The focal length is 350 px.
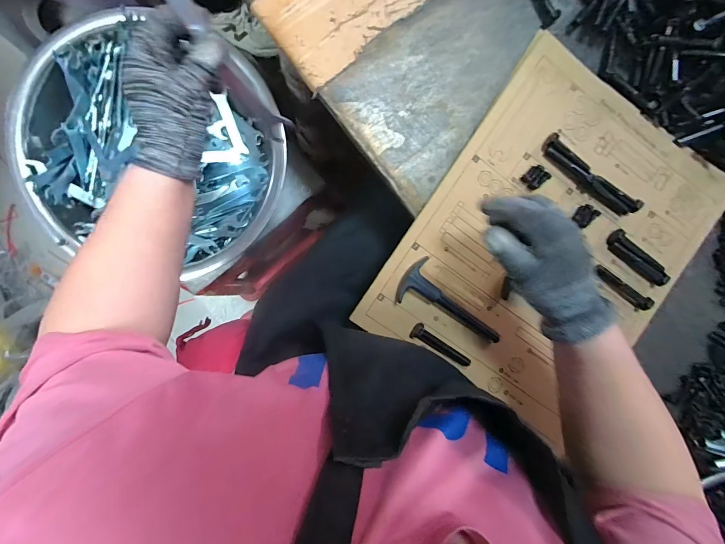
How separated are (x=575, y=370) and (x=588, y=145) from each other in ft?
0.870

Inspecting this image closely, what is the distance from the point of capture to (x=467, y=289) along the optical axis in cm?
39.5

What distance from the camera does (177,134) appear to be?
275 millimetres

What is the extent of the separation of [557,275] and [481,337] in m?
0.145

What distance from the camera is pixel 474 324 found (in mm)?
398

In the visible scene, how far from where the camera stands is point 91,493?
14.6 cm

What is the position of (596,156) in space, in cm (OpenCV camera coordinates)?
(27.4, -13.6, 40.6)

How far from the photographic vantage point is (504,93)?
382mm

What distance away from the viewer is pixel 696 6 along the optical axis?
358 millimetres

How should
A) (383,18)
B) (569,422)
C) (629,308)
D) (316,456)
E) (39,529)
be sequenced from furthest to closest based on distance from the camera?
(629,308) → (383,18) → (569,422) → (316,456) → (39,529)

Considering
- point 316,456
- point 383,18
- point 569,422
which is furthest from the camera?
point 383,18

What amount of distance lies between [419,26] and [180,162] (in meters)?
0.294

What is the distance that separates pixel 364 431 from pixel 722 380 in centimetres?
51.3

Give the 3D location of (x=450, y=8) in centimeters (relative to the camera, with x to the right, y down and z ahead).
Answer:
(9.6, -28.9, 38.0)

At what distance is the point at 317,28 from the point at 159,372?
0.366 metres

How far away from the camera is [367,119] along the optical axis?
0.381 metres

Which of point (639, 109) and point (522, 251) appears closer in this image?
point (522, 251)

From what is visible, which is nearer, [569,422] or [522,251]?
[522,251]

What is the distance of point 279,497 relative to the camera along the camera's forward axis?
166 mm

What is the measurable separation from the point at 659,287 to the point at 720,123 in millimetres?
202

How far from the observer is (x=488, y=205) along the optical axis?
0.300m

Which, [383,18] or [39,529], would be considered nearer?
[39,529]

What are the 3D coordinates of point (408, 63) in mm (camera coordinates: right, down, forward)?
(51, -229, 380)
